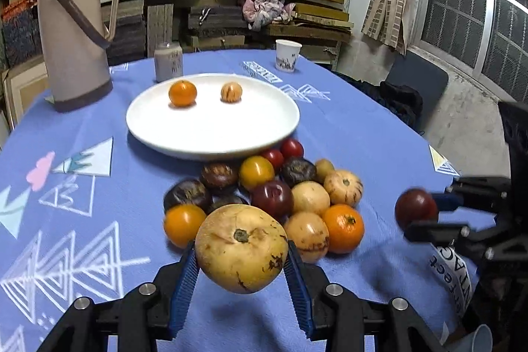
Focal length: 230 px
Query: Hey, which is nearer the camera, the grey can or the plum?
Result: the plum
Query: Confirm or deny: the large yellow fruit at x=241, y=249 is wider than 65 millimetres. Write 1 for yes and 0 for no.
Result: 0
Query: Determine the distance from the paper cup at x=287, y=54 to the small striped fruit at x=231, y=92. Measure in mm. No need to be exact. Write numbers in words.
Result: two hundred ninety-three millimetres
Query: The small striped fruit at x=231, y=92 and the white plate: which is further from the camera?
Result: the small striped fruit
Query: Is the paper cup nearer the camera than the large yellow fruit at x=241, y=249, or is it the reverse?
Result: the large yellow fruit
